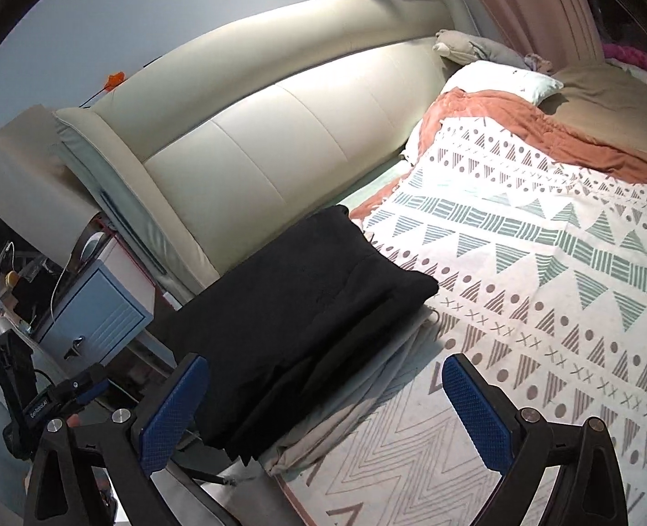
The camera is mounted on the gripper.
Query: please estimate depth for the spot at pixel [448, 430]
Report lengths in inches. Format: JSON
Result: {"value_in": 12.2}
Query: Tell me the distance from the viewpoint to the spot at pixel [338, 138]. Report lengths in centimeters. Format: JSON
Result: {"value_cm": 85.8}
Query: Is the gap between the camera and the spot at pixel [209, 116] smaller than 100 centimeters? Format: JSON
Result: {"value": true}
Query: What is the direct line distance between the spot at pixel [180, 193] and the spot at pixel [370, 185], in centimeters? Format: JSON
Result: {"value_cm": 61.3}
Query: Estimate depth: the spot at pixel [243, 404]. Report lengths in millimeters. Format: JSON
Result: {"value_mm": 320}
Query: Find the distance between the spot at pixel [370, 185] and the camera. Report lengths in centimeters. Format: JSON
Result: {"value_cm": 95.0}
